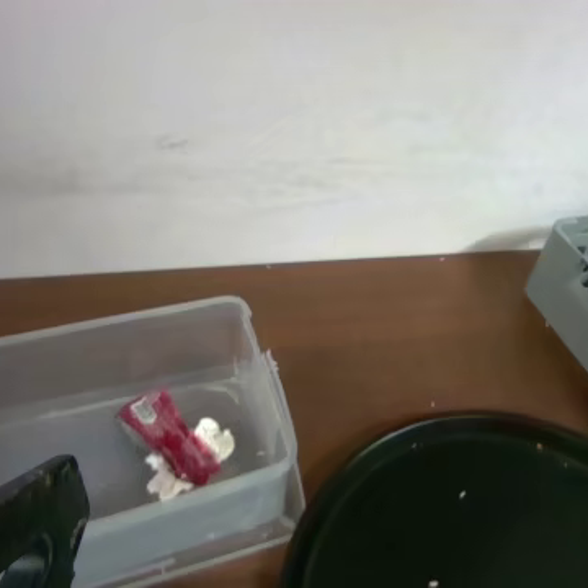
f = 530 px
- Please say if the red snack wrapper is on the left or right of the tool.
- left
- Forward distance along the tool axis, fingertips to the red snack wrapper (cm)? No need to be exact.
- 31 cm
